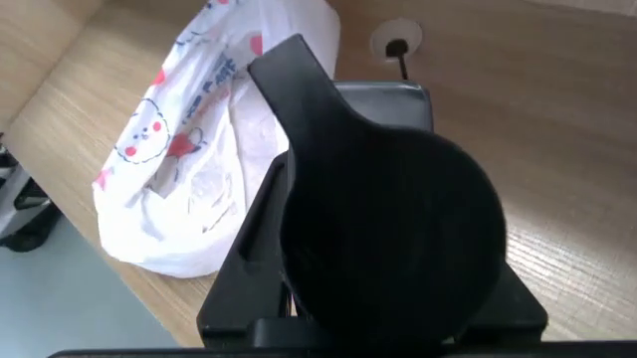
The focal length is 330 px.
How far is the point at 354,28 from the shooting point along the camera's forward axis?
391 millimetres

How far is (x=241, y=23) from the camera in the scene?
36.2 centimetres

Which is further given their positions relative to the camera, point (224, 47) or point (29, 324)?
point (29, 324)

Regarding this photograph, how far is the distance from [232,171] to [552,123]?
31.0cm

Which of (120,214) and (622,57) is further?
(120,214)

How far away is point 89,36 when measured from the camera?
1.997 feet

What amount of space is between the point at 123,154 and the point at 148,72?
7.49 inches

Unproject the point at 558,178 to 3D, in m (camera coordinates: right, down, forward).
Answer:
(0.193, 0.000, 0.258)

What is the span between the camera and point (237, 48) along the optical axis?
1.298ft

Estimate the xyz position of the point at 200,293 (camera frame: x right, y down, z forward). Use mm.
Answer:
(-118, 117, 329)

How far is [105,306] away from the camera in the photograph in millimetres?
1285

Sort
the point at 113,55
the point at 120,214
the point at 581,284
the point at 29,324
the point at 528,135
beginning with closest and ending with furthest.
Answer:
1. the point at 581,284
2. the point at 528,135
3. the point at 120,214
4. the point at 113,55
5. the point at 29,324

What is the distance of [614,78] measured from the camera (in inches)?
10.70

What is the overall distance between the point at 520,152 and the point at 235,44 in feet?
1.063

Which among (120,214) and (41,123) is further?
(41,123)

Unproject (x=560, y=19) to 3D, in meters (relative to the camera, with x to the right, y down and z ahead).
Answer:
(0.230, -0.150, 0.305)

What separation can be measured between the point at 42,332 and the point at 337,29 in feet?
5.618

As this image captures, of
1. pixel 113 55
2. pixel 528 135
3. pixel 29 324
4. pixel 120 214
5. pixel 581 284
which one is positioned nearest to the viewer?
pixel 581 284

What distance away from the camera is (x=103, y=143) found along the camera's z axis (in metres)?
0.477

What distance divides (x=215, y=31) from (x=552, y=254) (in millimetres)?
388

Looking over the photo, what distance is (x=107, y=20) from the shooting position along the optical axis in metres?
0.607

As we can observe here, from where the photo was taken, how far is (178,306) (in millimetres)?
333

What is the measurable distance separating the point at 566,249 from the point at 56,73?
79.6 centimetres
